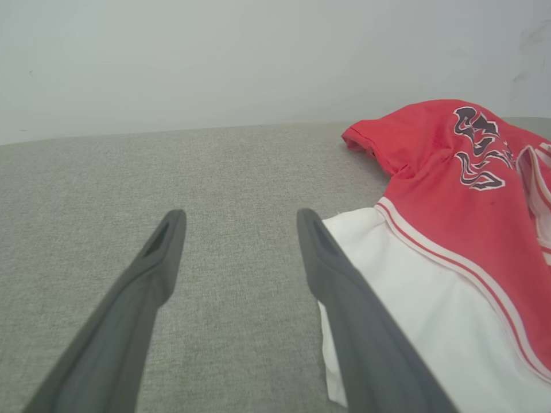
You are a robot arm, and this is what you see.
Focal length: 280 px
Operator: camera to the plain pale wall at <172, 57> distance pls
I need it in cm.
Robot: 48.0
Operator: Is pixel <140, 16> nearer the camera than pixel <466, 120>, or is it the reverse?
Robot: pixel <466, 120>
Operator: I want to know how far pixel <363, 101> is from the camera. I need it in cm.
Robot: 62.5
